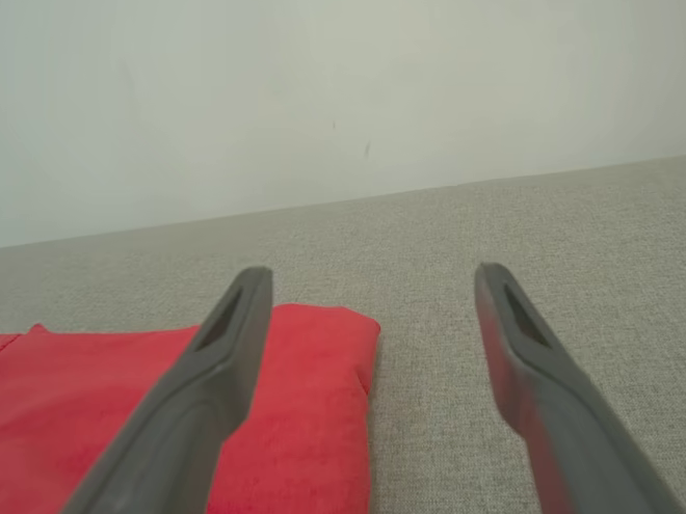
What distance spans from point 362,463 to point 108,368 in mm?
139

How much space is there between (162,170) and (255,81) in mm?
177

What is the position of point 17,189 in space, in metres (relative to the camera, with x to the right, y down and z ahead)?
(-0.446, -0.093, 0.742)

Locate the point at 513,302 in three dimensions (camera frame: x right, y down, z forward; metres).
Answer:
(0.033, 0.009, 0.096)

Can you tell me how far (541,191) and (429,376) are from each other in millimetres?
216

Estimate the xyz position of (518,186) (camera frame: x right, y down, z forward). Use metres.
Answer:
(0.147, -0.060, 0.415)

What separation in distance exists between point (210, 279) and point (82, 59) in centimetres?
41.6

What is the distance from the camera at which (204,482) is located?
76 millimetres

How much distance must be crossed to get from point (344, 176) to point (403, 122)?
99mm

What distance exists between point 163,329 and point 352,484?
0.629ft

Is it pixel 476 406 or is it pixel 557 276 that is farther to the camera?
pixel 557 276

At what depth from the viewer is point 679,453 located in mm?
180

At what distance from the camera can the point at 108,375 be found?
0.249m

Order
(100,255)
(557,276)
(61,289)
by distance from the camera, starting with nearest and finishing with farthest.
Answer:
(557,276) → (61,289) → (100,255)

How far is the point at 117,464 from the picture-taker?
6.9 cm

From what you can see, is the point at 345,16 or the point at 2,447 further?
the point at 345,16

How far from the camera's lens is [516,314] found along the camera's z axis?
0.094 m

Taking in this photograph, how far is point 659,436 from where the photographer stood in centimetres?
18.8

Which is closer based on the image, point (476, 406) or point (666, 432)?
point (666, 432)

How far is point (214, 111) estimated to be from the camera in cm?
63.0

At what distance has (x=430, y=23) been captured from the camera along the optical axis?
21.00 inches

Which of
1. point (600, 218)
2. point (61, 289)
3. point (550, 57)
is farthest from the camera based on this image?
point (550, 57)

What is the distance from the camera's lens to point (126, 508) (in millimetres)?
63
